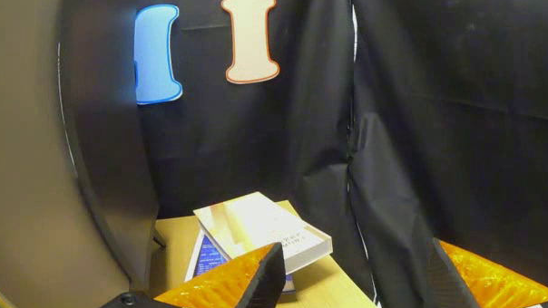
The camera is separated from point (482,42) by 0.412 meters.
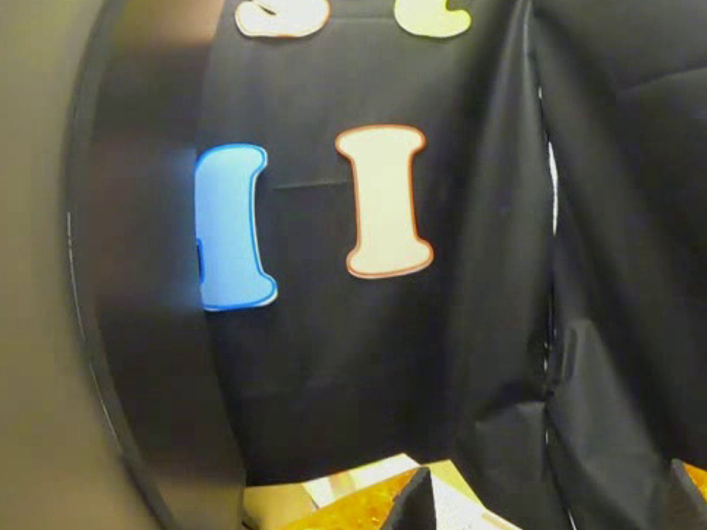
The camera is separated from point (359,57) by 0.844 meters.
